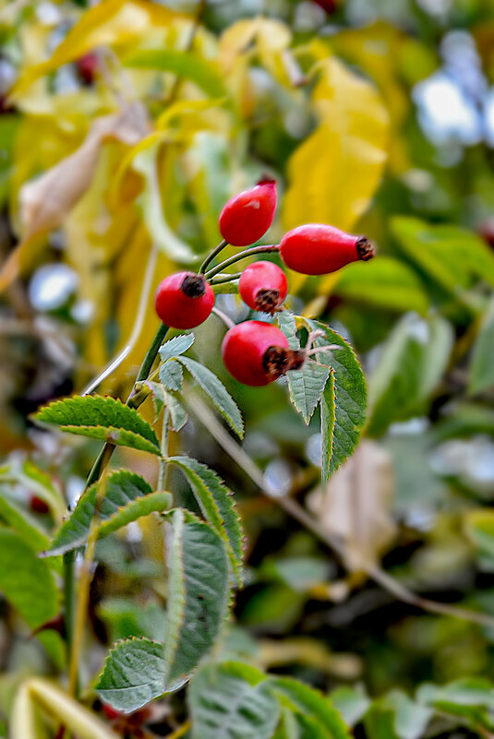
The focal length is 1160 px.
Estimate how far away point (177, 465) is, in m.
0.233
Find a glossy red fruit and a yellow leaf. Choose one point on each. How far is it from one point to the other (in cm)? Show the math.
Glossy red fruit: at (322, 249), depth: about 24.2 cm
Yellow leaf: at (339, 153), depth: about 40.3 cm
Difference across the image: about 5.3 cm
Depth difference = 40.3 - 24.2 = 16.1 cm
Straight-line distance = sqrt(difference across the image^2 + depth difference^2) = sqrt(5.3^2 + 16.1^2) = 16.9 cm
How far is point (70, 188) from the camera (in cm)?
39.3
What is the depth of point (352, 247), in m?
0.241
